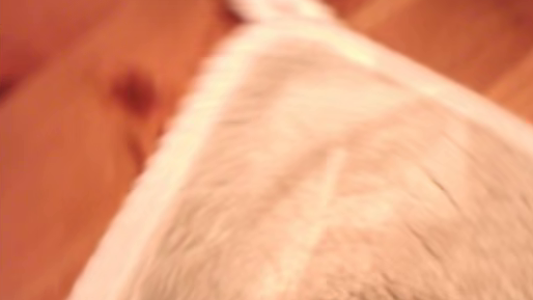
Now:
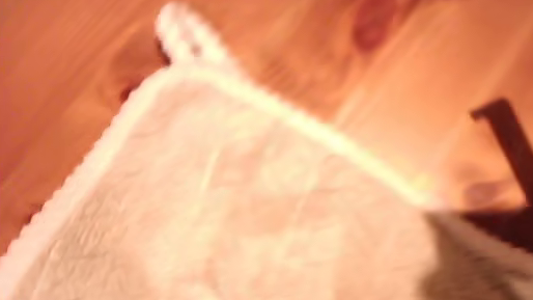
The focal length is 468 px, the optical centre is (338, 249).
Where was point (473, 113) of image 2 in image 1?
out of view
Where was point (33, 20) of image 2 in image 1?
out of view
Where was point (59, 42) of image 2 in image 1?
out of view
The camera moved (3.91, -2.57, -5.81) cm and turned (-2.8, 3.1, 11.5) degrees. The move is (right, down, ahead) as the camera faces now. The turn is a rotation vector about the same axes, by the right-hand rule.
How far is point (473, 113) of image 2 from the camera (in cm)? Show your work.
In image 1: out of view, so can't triangulate
Depth ≈ 21.6 cm
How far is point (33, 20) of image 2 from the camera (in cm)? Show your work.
In image 1: out of view, so can't triangulate
Depth ≈ 20.1 cm
